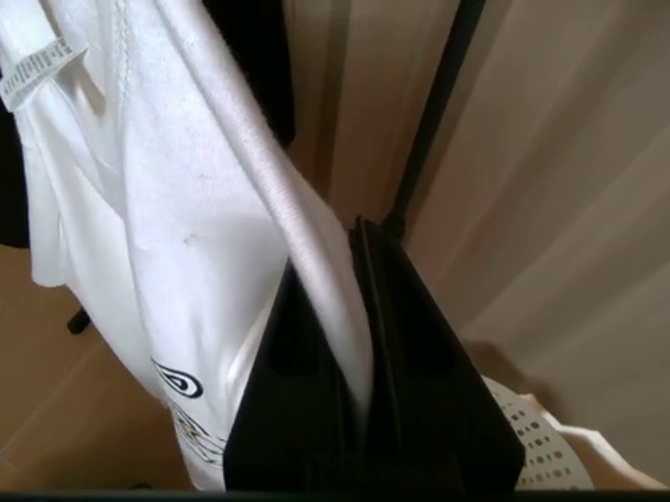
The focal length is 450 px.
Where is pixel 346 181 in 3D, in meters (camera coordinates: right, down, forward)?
(0.024, -0.148, 0.977)

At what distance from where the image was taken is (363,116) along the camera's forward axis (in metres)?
0.81

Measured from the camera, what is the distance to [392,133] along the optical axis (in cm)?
80.4

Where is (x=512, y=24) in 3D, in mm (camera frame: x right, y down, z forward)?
(217, -278, 559)

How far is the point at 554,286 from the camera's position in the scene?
864 mm

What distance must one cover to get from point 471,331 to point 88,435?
100.1cm

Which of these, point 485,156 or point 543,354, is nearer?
point 485,156

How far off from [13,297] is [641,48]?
1556 mm

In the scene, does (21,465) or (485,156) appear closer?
(485,156)

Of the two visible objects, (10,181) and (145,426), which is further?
(145,426)

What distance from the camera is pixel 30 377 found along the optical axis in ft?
3.81

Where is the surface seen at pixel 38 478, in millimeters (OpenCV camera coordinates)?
(-719, 554, 1030)

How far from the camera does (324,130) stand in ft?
2.91

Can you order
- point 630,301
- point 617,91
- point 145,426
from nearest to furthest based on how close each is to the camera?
point 617,91
point 630,301
point 145,426

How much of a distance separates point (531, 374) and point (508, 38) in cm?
79.8

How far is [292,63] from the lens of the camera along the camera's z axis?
792 millimetres

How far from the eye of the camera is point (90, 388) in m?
1.17

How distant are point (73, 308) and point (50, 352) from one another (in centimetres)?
13.6

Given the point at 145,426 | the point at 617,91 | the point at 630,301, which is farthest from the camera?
the point at 145,426

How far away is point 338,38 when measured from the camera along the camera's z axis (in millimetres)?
704

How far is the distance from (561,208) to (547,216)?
3.1 cm

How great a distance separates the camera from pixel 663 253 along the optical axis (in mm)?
686

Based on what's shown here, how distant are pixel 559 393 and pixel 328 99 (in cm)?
85.9
